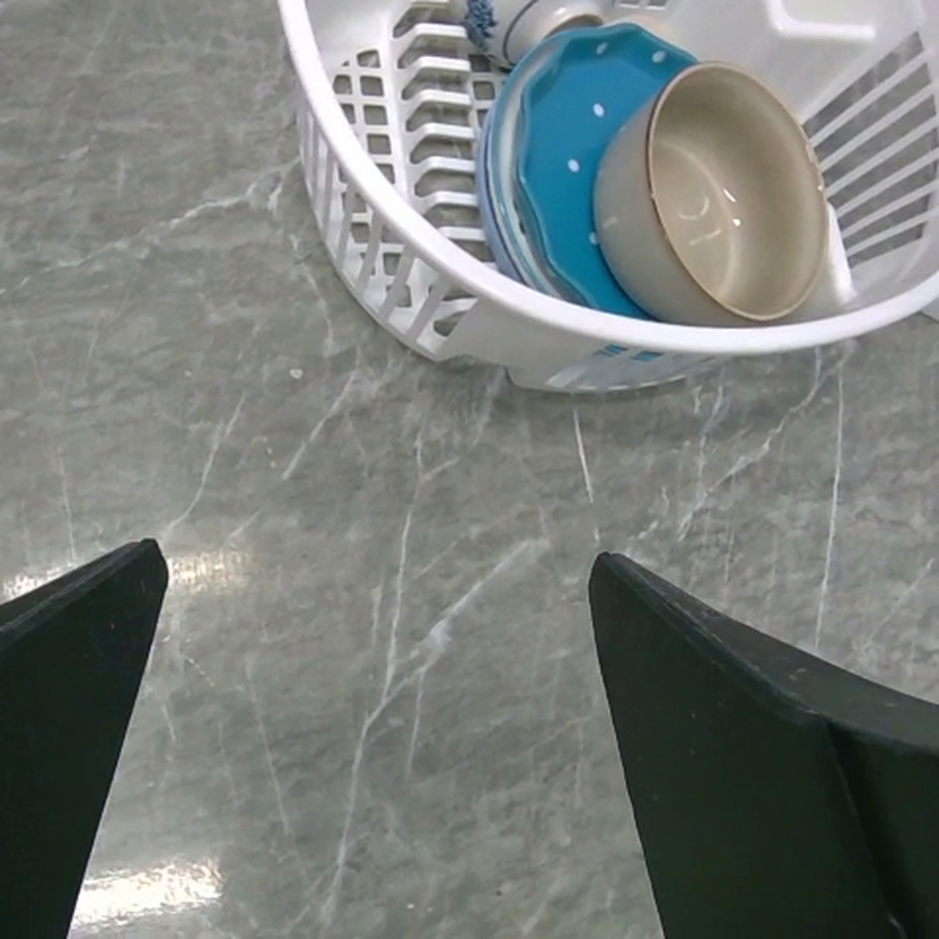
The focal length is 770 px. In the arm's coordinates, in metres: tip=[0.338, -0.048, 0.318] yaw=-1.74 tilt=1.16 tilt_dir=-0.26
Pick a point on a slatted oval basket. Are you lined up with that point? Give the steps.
Slatted oval basket: pixel (429, 294)
Where the gripper would land, going straight down: (279, 640)
Gap right in the picture ≈ 0.061 m
Gap up in the picture ≈ 0.173 m
Picture right, in the arm's axes = (cos(yaw), sin(yaw)) = (cos(-1.74), sin(-1.74)) = (-0.168, -0.986)
Picture up, in the arm's axes = (-sin(yaw), cos(yaw)) = (0.986, -0.168)
Move = gap right * picture right + gap up * picture up = 0.061 * (-0.168, -0.986) + 0.173 * (0.986, -0.168) = (0.160, -0.089) m
Target = tip + move = (0.338, -0.048) + (0.160, -0.089) = (0.498, -0.137) m
Distance to move = sqrt(0.160^2 + (-0.089)^2) = 0.183 m
Lined up (within 0.02 m)? 0.183 >= 0.02, so no
